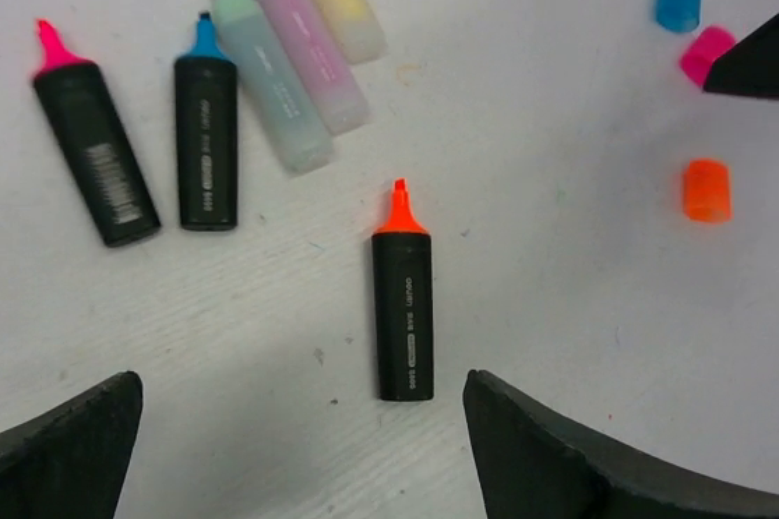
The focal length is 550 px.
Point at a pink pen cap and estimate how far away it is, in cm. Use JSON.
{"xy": [715, 41], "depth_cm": 32.3}
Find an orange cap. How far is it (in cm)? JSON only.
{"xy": [705, 177], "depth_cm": 29.9}
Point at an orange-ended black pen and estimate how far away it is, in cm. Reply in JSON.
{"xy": [402, 243], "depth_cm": 23.7}
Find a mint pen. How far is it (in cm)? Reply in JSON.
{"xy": [299, 136], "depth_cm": 23.8}
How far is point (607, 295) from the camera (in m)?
0.281
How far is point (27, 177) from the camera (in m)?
0.216
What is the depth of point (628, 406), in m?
0.271
